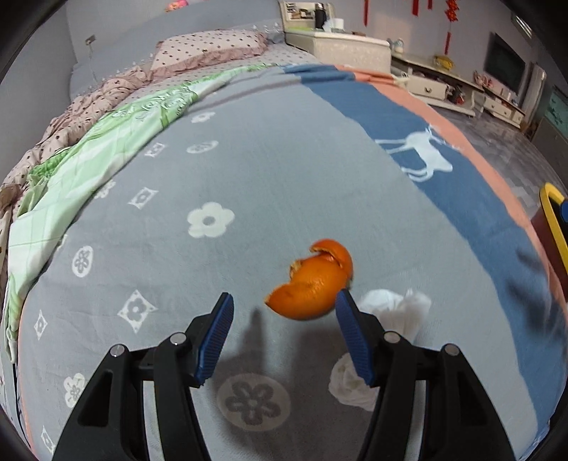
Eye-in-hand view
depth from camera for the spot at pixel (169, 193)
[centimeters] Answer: approx. 23.4cm
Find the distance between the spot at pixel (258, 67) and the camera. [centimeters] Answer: approx. 54.9cm
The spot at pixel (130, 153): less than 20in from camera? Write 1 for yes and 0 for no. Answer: 1
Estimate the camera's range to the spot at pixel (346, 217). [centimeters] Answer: approx. 19.2cm
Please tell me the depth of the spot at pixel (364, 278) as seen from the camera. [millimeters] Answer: approx. 159mm
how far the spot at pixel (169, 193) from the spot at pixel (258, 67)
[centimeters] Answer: approx. 61.2cm
